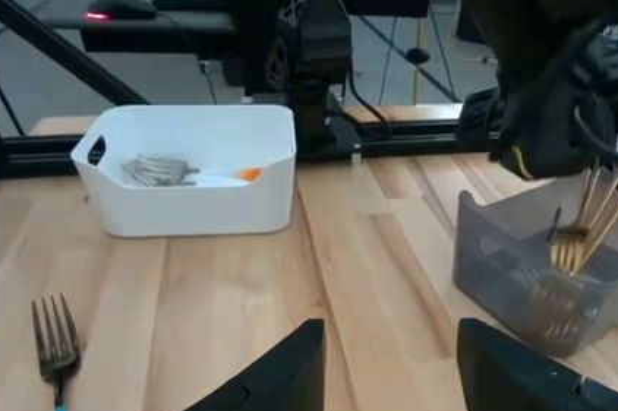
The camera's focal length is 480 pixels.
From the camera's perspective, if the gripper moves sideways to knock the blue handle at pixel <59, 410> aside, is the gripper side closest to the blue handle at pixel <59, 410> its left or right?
Left.
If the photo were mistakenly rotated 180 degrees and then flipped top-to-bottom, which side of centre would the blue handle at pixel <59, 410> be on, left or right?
Right.
